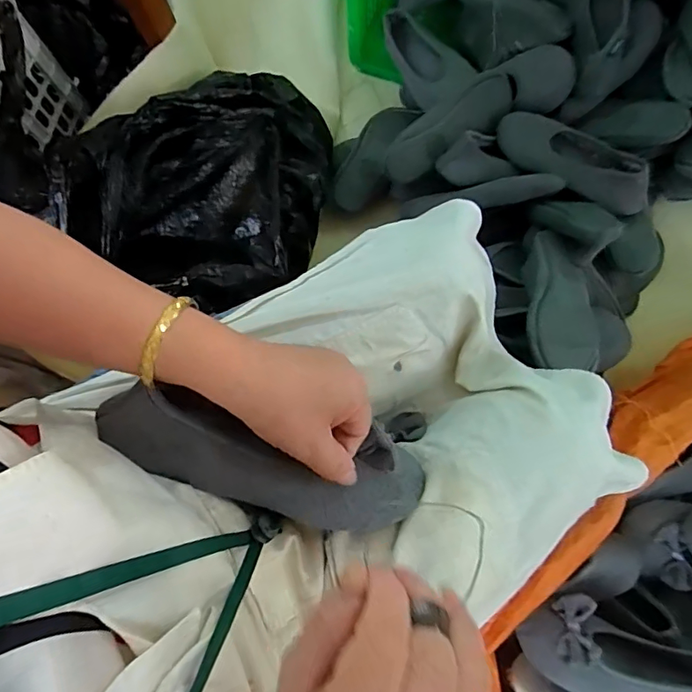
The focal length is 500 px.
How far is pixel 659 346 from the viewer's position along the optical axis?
0.865 meters

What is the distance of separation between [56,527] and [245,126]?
58.8 centimetres

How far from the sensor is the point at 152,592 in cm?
23.7

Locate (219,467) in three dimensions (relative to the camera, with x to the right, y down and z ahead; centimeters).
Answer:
(-8.6, 8.3, 33.9)

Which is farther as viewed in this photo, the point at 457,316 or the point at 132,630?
the point at 457,316

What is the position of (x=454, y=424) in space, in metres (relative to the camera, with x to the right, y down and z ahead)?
(0.096, 0.070, 0.441)

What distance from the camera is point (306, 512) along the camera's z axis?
1.176 feet

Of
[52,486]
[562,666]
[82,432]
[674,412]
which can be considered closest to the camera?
[52,486]

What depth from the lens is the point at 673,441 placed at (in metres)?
0.577

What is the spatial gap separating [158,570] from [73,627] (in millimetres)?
49

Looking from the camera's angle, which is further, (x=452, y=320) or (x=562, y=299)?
(x=562, y=299)

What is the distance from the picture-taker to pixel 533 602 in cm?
49.4

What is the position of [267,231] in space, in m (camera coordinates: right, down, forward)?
(-0.106, -0.155, 0.674)

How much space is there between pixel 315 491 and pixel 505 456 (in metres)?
0.148

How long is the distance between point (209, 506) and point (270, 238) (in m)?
0.417

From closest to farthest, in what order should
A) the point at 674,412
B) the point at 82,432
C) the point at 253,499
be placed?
the point at 82,432, the point at 253,499, the point at 674,412

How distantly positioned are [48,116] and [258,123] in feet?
1.427

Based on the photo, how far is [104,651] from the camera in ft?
0.675

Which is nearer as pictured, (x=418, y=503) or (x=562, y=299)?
(x=418, y=503)

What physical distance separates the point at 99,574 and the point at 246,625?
0.143 metres

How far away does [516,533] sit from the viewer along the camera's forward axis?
14.95 inches

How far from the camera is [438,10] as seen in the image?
986mm

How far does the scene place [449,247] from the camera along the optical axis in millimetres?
440
